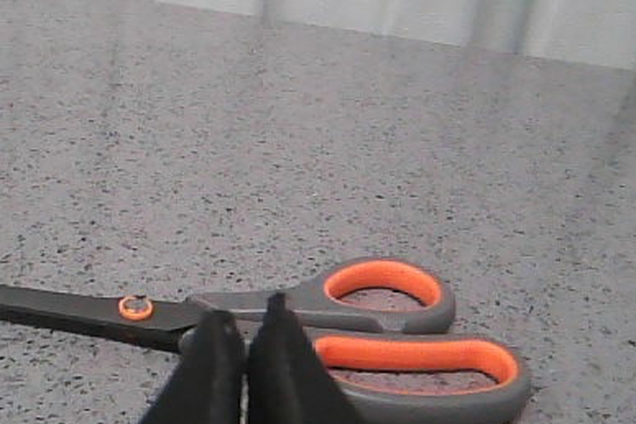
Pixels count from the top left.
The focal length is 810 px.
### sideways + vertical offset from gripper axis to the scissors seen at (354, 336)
right 34 mm / down 74 mm

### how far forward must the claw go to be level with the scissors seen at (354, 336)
around 117 mm

